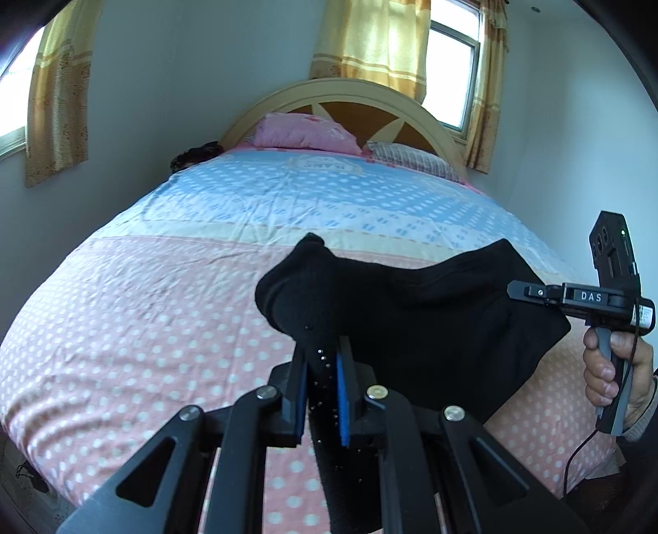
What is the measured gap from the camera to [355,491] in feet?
0.288

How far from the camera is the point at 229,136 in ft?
5.043

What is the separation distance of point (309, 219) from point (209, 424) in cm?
46.1

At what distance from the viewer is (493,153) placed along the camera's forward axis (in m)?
1.607

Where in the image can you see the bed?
(165, 288)

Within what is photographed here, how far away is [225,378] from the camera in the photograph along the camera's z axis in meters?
0.204

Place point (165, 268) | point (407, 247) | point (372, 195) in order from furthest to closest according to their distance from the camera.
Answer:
point (372, 195)
point (407, 247)
point (165, 268)

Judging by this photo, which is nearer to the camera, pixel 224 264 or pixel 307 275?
pixel 307 275

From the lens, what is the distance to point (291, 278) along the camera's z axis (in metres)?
0.140

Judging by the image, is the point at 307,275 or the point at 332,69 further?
the point at 332,69

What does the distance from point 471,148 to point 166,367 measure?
7.267ft

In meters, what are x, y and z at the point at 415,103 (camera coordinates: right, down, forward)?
(0.692, -1.296, 1.409)

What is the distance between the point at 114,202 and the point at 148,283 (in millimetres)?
1344

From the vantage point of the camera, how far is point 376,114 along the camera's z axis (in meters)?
1.484

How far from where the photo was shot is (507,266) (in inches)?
8.56

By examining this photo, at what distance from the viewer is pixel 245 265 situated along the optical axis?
345 millimetres

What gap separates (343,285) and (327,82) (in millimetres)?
1824

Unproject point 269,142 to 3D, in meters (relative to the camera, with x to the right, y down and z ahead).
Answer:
(-0.287, -0.759, 1.219)

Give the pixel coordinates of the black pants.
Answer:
(411,304)
